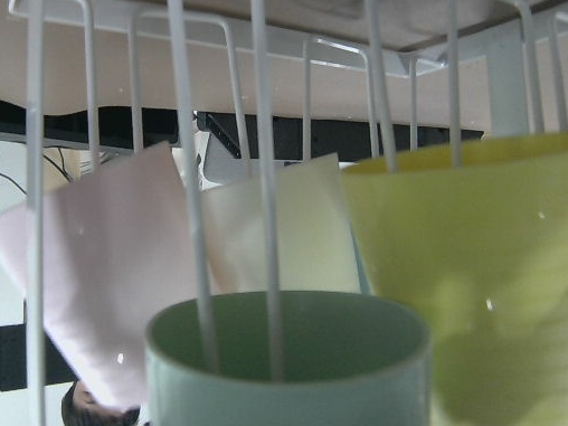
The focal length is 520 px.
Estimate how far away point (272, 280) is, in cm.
13.9
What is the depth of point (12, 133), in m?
0.480
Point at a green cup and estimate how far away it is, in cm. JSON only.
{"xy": [358, 350], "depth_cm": 15.1}
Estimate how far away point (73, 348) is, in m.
0.175
